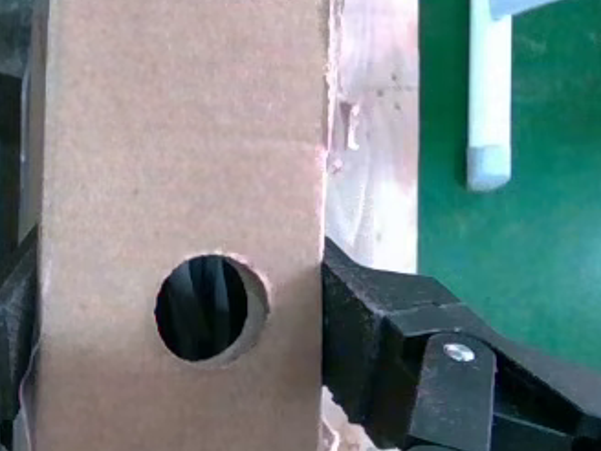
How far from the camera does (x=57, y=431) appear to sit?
0.435ft

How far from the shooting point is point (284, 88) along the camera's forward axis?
0.475 feet

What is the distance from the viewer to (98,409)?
13.5 centimetres

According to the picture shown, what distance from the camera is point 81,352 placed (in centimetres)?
13.4

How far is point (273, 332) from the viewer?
14.5 cm

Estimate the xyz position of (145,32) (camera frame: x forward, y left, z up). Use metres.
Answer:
(0.137, 0.027, 0.034)

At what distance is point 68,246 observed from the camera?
133 millimetres

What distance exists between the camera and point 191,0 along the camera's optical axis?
0.139 metres

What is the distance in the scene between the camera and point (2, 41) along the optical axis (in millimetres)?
348

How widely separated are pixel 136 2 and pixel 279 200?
0.141 feet

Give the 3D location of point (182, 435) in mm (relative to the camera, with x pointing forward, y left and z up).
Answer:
(140, 21, -37)

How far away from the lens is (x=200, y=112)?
14.0 cm

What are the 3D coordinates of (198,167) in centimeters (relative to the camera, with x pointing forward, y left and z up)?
(14.0, 1.8, 1.0)
